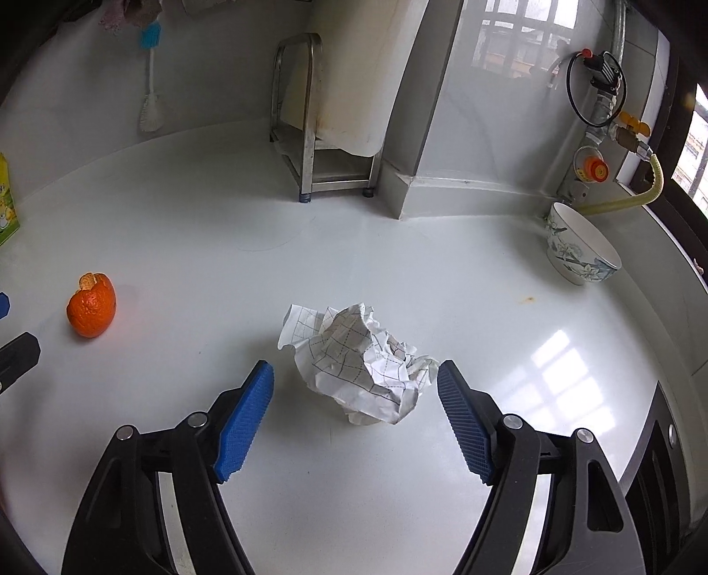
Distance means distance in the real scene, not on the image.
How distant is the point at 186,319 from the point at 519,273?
0.291m

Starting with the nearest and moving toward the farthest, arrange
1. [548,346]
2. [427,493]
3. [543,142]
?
[427,493], [548,346], [543,142]

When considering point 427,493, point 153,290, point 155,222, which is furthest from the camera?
point 155,222

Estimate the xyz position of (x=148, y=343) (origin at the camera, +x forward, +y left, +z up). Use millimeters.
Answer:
(133, 130, -26)

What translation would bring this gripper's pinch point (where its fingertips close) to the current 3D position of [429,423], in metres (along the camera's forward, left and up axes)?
(0.006, -0.039, -0.030)

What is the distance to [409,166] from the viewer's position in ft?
0.770

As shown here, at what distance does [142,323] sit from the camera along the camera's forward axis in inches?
5.54

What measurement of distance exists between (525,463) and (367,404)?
0.057m

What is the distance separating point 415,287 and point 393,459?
123 millimetres

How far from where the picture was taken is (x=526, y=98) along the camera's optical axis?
191 mm

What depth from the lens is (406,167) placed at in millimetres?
237

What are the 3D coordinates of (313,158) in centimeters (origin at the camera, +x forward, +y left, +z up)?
(21.7, 3.8, 12.8)

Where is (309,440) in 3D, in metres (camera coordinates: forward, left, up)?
(0.121, 0.023, -0.068)

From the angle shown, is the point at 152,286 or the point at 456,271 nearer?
the point at 152,286

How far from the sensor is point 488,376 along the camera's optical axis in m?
0.159

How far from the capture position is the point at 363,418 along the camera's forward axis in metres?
0.125

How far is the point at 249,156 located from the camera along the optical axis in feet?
1.043

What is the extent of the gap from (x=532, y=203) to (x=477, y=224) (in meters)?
0.141

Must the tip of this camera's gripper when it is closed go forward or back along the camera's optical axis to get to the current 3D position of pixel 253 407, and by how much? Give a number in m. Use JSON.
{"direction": "back", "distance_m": 0.039}

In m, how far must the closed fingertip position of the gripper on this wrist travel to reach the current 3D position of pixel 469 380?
0.076

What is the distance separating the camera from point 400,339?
16.8cm

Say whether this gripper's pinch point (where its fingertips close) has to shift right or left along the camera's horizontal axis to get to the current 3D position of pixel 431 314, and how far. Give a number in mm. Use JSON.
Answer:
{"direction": "right", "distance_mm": 52}

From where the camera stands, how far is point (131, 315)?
142mm

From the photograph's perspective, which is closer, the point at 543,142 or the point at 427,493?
the point at 427,493

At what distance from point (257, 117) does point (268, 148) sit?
66mm

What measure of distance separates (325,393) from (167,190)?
0.307 m
